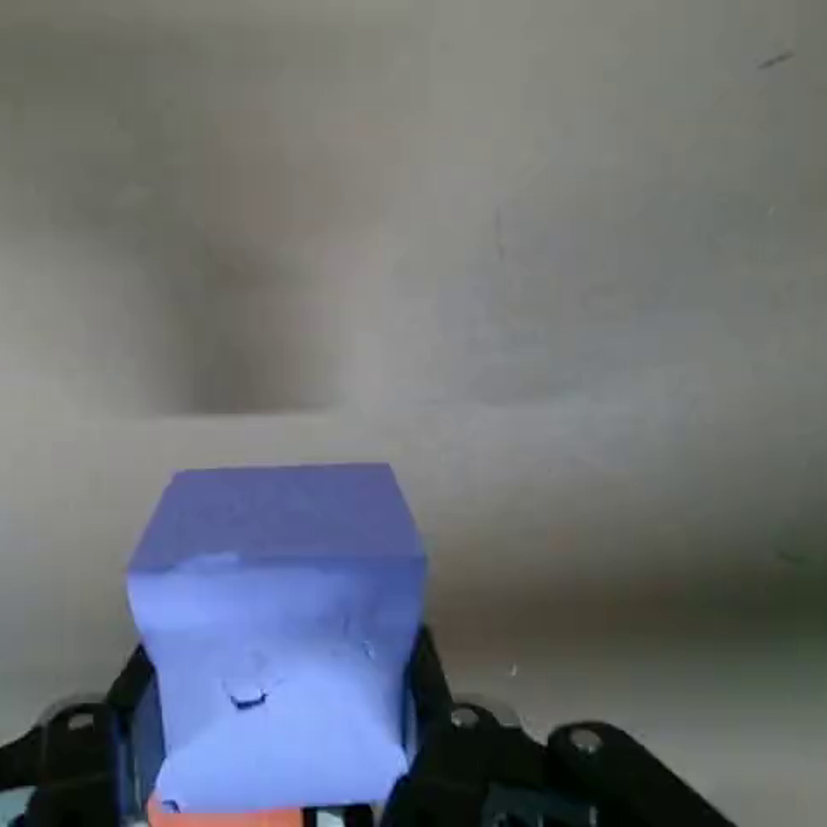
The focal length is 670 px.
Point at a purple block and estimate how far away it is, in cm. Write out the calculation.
Pixel: (276, 578)
Endpoints: (144, 643), (416, 632)
Span in pixels = √((416 - 144)² + (643 - 632)²) = 272 px
True span ≈ 5.5 cm
Depth = focal length · true span / span in pixels = 670 · 5.5 / 272 = 13.5 cm
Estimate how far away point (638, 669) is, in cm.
31.9
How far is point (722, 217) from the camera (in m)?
0.244
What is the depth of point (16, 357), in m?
0.260
